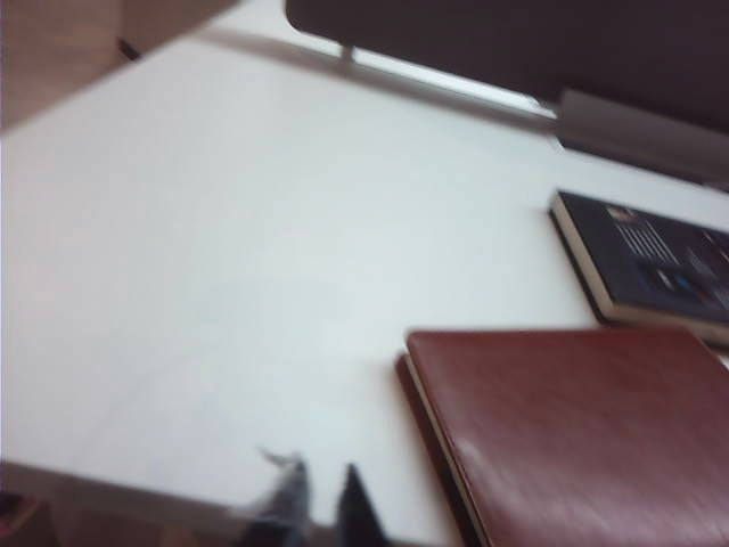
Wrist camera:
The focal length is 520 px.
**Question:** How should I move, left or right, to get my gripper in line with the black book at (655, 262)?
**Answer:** right

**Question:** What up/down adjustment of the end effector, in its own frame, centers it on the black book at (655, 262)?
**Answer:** down: 0.118 m

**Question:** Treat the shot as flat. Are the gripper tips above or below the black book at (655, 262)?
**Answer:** below

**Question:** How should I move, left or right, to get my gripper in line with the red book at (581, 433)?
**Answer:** right

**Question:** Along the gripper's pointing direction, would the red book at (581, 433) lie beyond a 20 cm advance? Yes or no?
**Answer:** no

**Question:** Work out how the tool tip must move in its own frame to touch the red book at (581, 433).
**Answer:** right: 0.111 m, down: 0.116 m, forward: 0.125 m

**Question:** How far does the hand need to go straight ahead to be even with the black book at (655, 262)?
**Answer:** approx. 0.314 m

